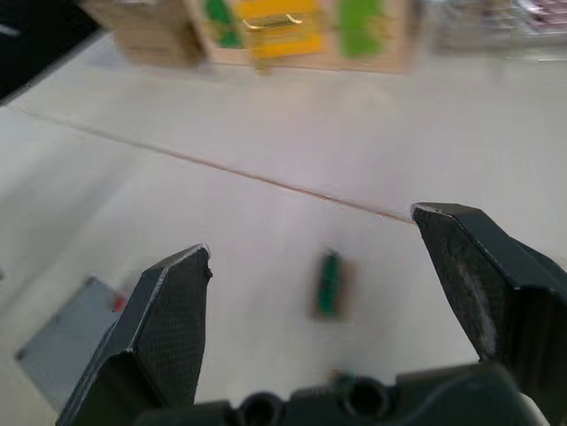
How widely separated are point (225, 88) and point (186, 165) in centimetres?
12.9

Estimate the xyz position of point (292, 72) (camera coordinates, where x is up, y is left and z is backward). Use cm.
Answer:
(16.6, -1.0, -42.3)

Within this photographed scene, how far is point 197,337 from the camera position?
86 mm

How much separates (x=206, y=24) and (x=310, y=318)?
0.380m

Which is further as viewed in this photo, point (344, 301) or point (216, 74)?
point (216, 74)

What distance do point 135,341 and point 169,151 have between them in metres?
0.329

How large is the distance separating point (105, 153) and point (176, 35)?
20.0cm

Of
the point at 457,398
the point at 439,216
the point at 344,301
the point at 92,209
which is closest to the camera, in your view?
the point at 457,398

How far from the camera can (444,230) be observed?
0.083 m

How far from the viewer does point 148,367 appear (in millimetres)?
63

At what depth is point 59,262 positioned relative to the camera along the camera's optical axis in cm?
29.4

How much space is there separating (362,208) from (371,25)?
0.629 ft

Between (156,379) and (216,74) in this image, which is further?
(216,74)

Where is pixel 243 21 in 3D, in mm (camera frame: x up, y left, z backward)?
(217, 48, -403)

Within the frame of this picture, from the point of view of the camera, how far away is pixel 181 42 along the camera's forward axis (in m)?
0.472

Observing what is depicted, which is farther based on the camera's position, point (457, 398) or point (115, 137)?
point (115, 137)

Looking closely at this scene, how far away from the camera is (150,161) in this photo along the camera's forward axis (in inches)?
14.13

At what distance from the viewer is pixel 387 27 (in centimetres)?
34.0

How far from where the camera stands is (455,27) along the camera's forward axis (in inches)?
13.69

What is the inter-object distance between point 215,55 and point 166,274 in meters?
0.452

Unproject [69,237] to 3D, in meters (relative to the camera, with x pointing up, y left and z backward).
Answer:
(-0.026, 0.194, -0.311)

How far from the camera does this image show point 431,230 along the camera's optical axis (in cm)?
9.2

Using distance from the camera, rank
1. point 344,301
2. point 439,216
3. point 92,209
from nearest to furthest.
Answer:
point 439,216 → point 344,301 → point 92,209
